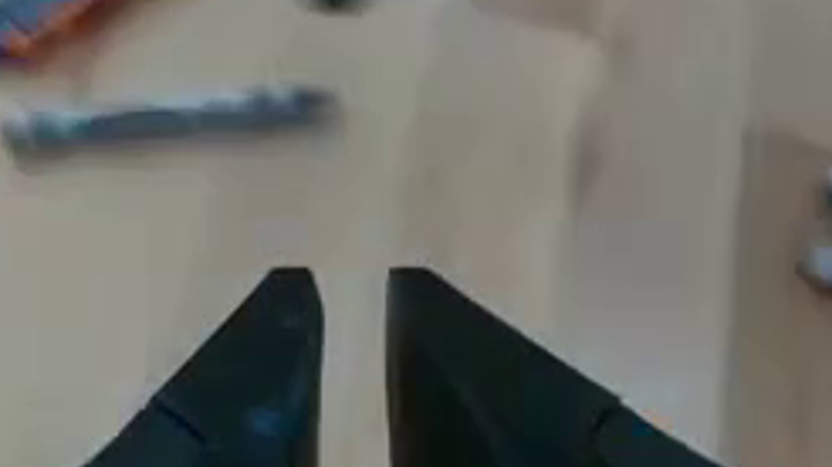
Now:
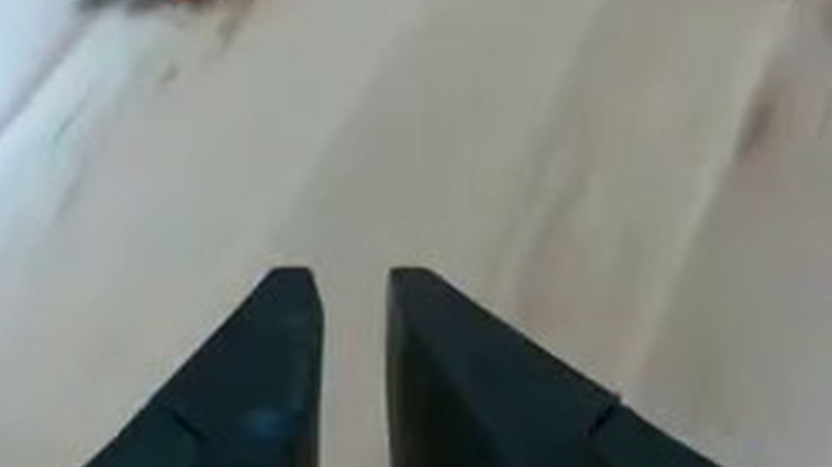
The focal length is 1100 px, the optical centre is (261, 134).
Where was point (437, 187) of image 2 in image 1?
[317, 251]
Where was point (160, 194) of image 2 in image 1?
[43, 287]
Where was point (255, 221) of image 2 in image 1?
[148, 305]
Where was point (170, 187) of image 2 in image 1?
[52, 278]
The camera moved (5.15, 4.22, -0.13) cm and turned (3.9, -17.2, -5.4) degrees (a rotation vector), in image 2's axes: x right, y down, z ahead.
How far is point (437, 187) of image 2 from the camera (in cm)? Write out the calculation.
Same point in image 1: (317, 251)
Lens distortion: small
Without the rotation = (317, 251) rotated by (-3.9, 17.2, 5.4) degrees = (650, 359)
Disparity in x = 650 − 437 = 213 px
Pixels from centre = 650 − 261 = 389 px
Depth = (focal length × move right − pixels from centre × move ahead) ÷ disparity = (1100 × 5.15 − 389 × (-0.13)) ÷ 213 = (5665 − (-50.57)) ÷ 213 = 5715.57 ÷ 213 = 26.8 cm
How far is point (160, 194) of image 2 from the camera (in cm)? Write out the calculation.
Same point in image 1: (43, 287)
Lens distortion: small
Without the rotation = (43, 287) rotated by (-3.9, 17.2, 5.4) degrees = (359, 356)
Disparity in x = 359 − 160 = 199 px
Pixels from centre = 359 − 261 = 98 px
Depth = (focal length × move right − pixels from centre × move ahead) ÷ disparity = (1100 × 5.15 − 98 × (-0.13)) ÷ 199 = (5665 − (-12.74)) ÷ 199 = 5677.74 ÷ 199 = 28.5 cm
